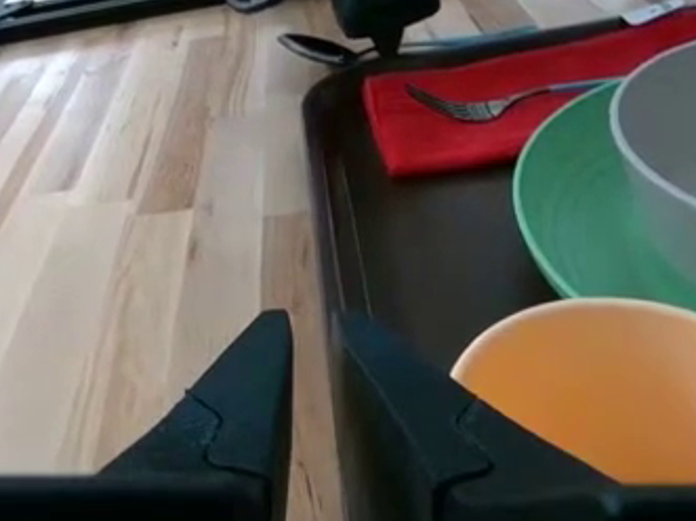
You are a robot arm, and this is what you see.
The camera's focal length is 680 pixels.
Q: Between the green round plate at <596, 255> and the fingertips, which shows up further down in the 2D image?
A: the fingertips
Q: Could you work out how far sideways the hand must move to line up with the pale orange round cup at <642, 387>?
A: right by 9.6 cm
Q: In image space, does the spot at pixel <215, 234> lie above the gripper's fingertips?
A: yes
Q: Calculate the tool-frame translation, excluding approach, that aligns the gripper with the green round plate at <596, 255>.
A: right by 14.3 cm; down by 6.1 cm
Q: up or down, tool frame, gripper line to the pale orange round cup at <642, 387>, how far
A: down by 4.9 cm
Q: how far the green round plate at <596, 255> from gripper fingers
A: 24.5 cm
